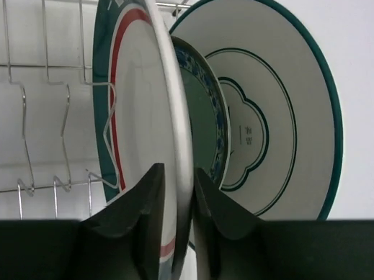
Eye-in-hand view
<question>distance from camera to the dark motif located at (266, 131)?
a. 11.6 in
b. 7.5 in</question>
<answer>b.</answer>
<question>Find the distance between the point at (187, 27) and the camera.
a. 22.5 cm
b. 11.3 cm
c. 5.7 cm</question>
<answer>a.</answer>
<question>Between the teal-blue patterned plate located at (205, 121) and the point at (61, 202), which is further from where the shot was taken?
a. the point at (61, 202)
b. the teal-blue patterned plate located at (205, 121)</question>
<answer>a.</answer>
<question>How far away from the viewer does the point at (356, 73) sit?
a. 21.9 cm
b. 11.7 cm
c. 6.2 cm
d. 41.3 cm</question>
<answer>d.</answer>
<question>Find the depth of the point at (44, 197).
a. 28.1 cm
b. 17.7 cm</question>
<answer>a.</answer>
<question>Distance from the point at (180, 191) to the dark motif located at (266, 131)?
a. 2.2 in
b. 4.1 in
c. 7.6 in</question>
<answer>b.</answer>
